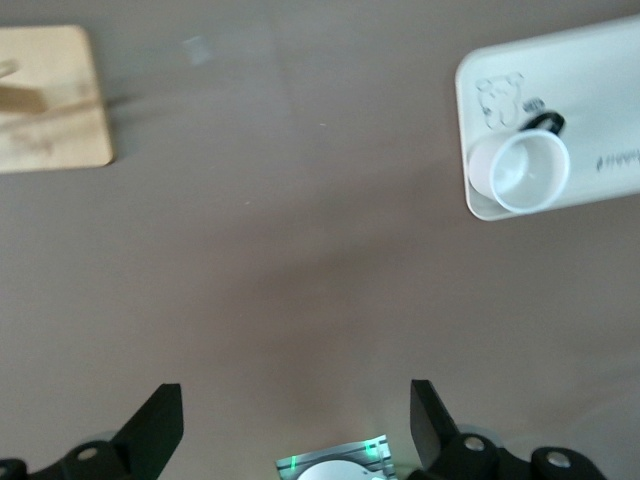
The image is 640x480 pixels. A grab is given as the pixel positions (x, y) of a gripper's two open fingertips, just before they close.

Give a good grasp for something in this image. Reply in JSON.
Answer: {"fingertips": [[517, 154], [520, 111]]}

